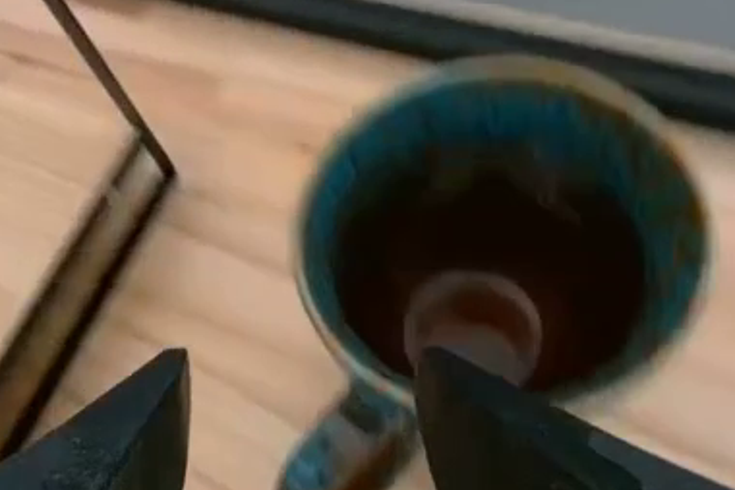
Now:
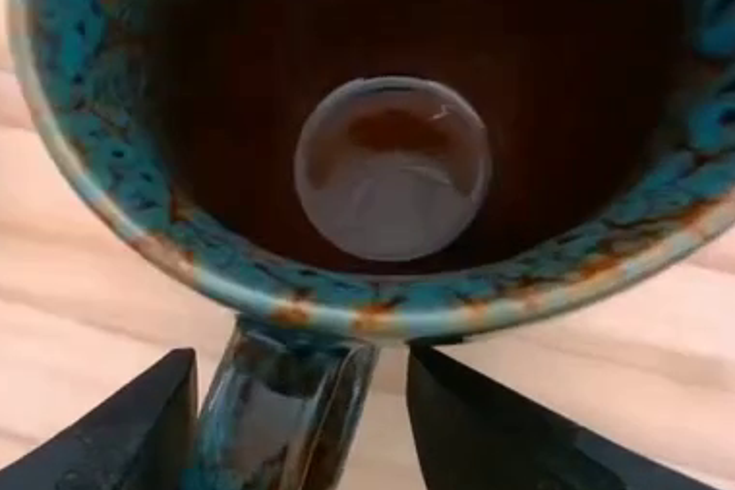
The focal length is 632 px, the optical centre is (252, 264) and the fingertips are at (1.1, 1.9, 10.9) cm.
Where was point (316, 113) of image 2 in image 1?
[425, 287]
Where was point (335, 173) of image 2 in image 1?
[436, 330]
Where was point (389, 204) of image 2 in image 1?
[476, 354]
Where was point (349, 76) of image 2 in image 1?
[449, 266]
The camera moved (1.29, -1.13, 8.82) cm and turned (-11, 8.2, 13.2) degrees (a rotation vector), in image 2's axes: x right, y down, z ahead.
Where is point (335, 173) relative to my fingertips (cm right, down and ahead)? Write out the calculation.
Match in image 1: (436, 330)
Lens distortion: small
With the camera's turn undone = (436, 330) rotated by (11, -8.2, -13.2) degrees = (338, 177)
Parallax in y = 177 - 173 = 4 px, too small to triangulate
Depth by eye ≈ 15.3 cm
Right of the camera = (x - centre x) · depth / focal length = (335 - 252) · 15.3 / 632 = 2.0 cm
Down from the camera = (y - centre y) · depth / focal length = (173 - 264) · 15.3 / 632 = -2.2 cm
From the fingertips = (right, down, depth) - fingertips = (2.0, -2.2, 15.3) - (1.1, 1.9, 10.9) = (0.9, -4.1, 4.4) cm
Would closing now pinch that exact spot? no
